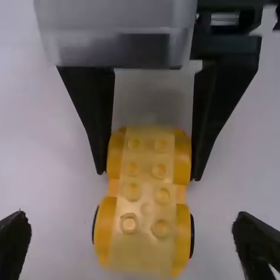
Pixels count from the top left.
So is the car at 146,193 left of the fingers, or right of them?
right
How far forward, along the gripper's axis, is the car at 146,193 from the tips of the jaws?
approximately 1.4 in
